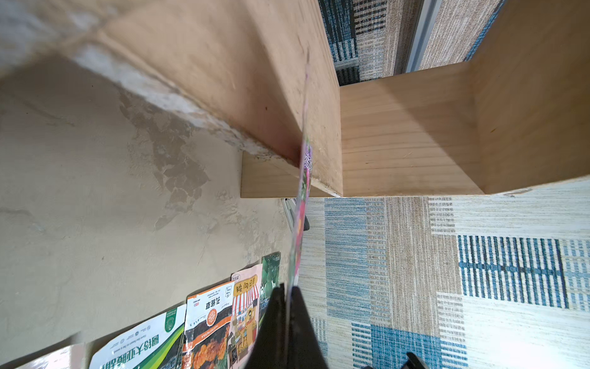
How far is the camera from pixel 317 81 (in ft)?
0.703

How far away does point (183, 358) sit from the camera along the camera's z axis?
306 mm

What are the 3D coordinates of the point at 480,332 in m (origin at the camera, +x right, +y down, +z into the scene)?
(0.514, 0.383, 0.619)

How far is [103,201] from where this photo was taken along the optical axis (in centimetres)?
21.7

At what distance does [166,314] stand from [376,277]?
0.632 meters

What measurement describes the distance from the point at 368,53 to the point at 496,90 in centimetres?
33.3

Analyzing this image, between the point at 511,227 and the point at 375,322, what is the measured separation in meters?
0.471

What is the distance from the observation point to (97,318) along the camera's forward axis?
211 millimetres

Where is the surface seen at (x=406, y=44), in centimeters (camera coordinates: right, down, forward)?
(25.9, -30.5, 49.2)

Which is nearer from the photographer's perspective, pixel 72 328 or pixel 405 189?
pixel 72 328

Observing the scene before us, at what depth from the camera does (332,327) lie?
753 mm

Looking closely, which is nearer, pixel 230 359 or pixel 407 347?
pixel 230 359

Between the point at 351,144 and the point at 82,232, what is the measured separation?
0.382 meters

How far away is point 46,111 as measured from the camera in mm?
177

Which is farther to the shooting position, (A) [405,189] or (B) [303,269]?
(B) [303,269]

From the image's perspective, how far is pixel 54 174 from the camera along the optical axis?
0.181 meters

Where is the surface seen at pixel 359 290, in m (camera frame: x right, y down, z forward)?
(0.217, 0.333, 0.734)

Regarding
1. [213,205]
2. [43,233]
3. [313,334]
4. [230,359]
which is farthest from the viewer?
[230,359]

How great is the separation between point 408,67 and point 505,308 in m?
0.658

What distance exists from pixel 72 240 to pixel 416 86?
1.636 ft

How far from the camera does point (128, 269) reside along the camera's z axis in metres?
0.239

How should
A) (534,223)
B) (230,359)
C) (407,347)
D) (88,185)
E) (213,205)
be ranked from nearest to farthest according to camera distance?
(88,185) → (213,205) → (230,359) → (534,223) → (407,347)

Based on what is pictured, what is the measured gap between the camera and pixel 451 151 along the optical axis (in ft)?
1.099
